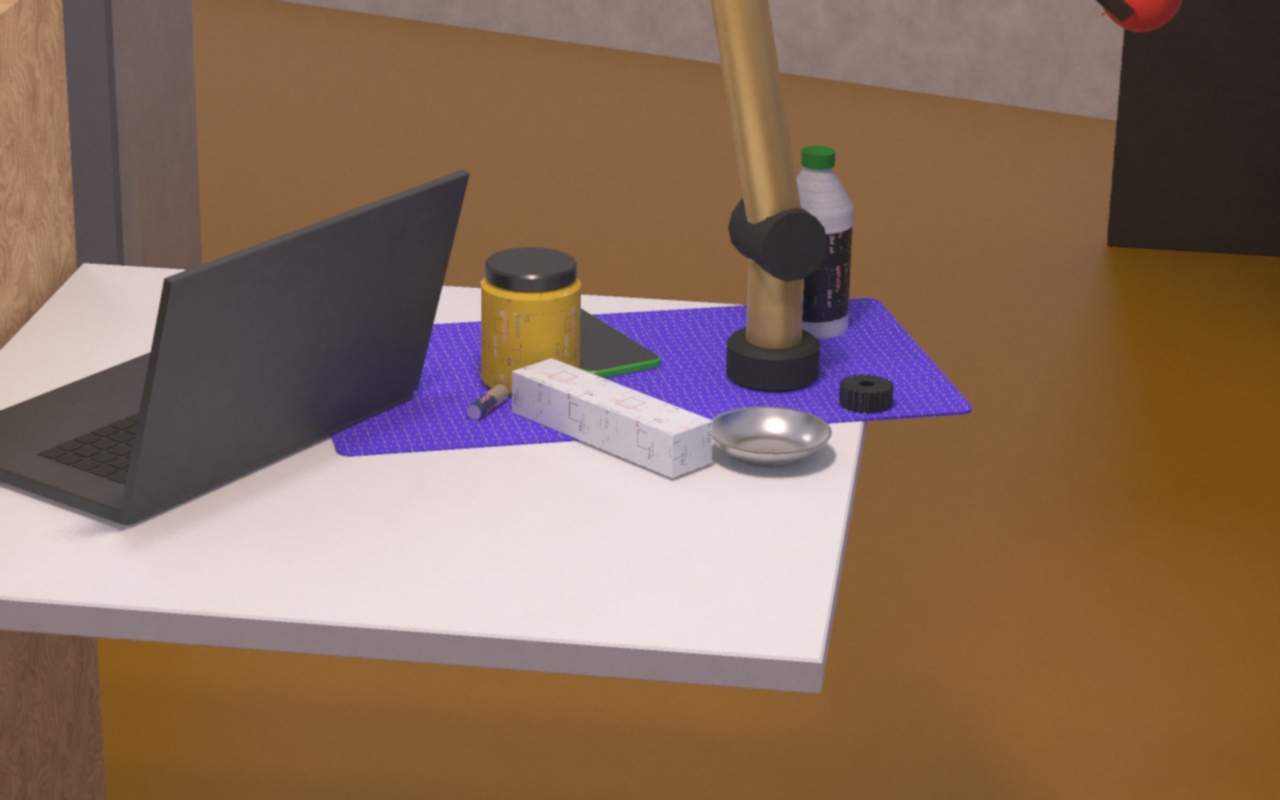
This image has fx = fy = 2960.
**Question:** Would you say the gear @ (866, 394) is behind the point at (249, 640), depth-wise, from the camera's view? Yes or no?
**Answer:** yes

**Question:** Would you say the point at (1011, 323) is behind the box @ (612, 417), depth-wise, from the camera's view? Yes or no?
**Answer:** yes

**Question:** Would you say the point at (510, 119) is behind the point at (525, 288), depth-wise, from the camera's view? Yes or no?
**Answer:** yes

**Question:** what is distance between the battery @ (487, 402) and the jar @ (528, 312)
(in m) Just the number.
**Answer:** 0.08

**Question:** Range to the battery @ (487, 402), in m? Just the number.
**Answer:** 2.44

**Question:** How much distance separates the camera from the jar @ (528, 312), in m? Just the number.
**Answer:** 2.45

